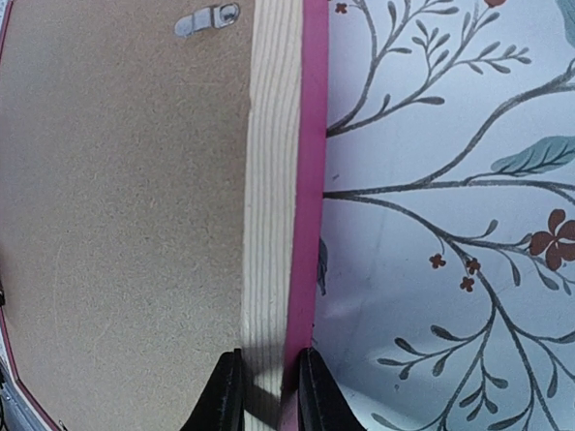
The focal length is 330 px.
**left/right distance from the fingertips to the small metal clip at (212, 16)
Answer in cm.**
2.0 to the left

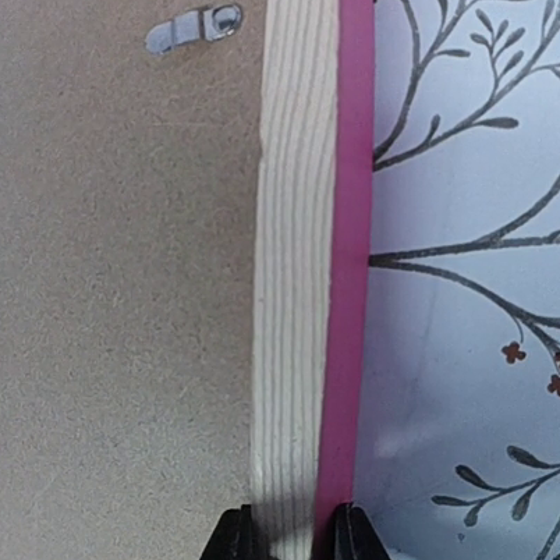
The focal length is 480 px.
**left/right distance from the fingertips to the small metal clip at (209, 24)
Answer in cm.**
1.9 to the left

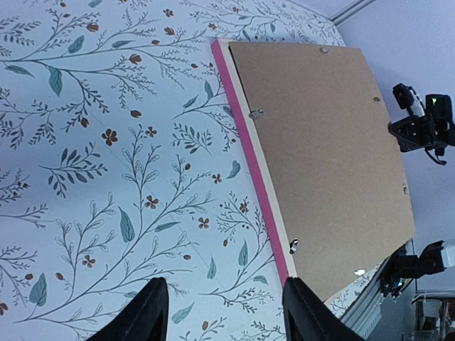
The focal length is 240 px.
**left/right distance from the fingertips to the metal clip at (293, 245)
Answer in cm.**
8.8 to the right

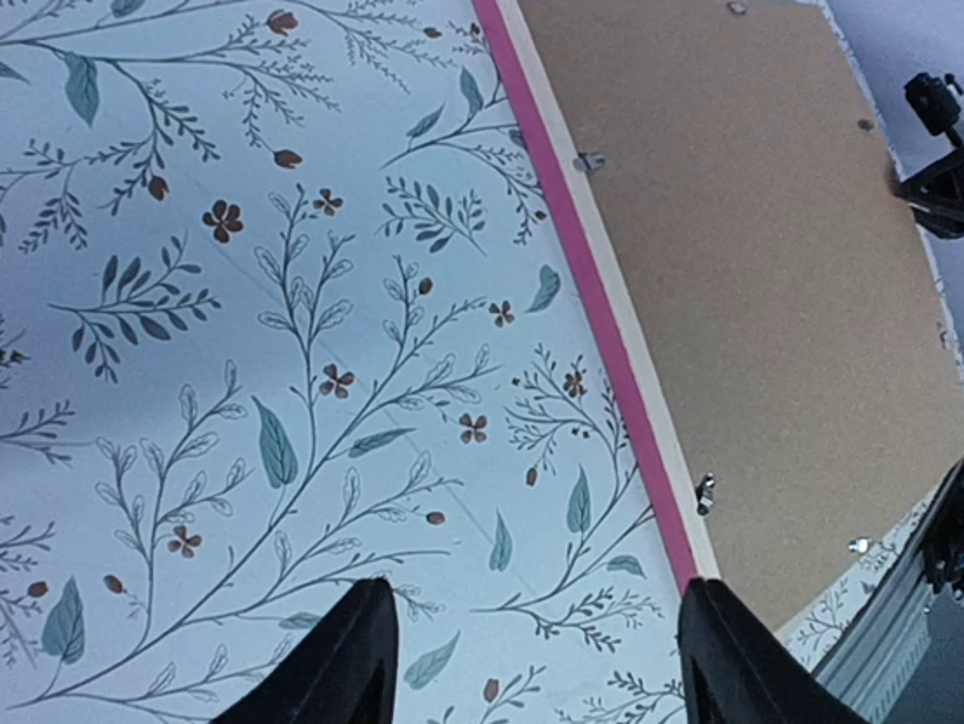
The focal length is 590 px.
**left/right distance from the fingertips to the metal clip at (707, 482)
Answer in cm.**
8.8 to the right

